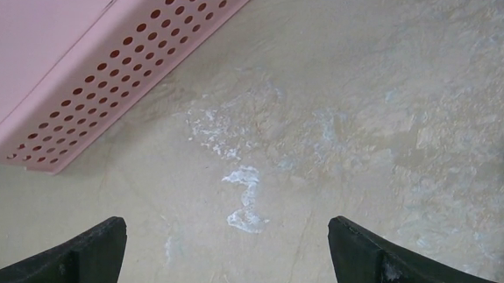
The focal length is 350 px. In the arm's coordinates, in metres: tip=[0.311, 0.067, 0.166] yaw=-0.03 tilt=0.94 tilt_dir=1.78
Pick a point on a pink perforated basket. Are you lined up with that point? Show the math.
Pink perforated basket: at (51, 53)
Spot straight below the gripper: (285, 207)
Gap right in the image ~ -0.162 m
Gap up in the image ~ 0.119 m
Image right, in the arm's axes = (cos(yaw), sin(yaw)) = (cos(-0.03), sin(-0.03)) = (1.000, -0.030)
Image up, in the arm's axes = (-sin(yaw), cos(yaw)) = (0.030, 1.000)
Move = gap right * image right + gap up * image up = -0.162 * (1.000, -0.030) + 0.119 * (0.030, 1.000) = (-0.158, 0.124) m
Target = tip + move = (0.311, 0.067) + (-0.158, 0.124) = (0.153, 0.191) m
Distance to move = sqrt((-0.158)**2 + 0.124**2) = 0.201 m
Lined up (within 0.02 m)? 0.201 >= 0.02, so no
